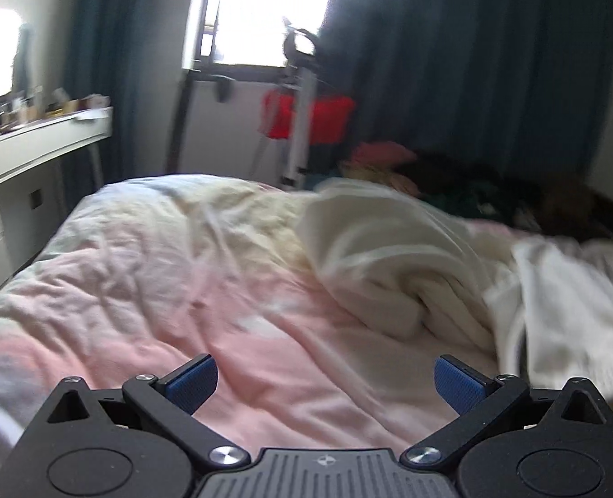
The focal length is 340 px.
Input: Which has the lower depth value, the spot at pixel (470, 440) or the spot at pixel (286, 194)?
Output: The spot at pixel (470, 440).
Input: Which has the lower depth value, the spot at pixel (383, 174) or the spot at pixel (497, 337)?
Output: The spot at pixel (497, 337).
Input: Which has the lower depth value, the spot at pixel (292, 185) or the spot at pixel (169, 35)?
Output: The spot at pixel (292, 185).
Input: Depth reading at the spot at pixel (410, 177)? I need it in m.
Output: 1.43 metres.
